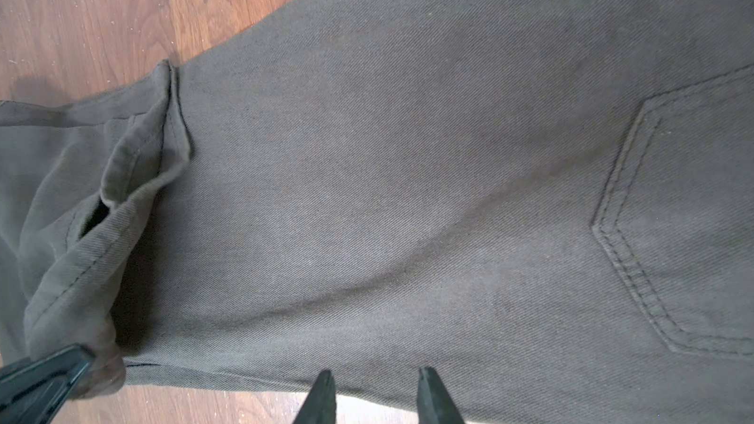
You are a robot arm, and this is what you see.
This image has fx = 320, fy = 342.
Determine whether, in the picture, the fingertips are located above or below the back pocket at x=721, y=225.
The fingertips appear below the back pocket at x=721, y=225 in the picture.

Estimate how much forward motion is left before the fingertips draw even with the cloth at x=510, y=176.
The approach-axis offset between the TCP and the cloth is 109 mm.

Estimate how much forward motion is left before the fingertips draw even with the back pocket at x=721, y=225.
The approach-axis offset between the TCP and the back pocket is 65 mm.

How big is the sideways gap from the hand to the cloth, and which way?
The lateral offset of the cloth from the gripper fingertips is 78 mm right.

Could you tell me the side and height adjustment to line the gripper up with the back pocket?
Pointing the fingers straight at the back pocket calls for a shift of 162 mm right and 13 mm up.

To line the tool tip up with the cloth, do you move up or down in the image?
To point right at the cloth, the image-frame shift for the gripper is up.

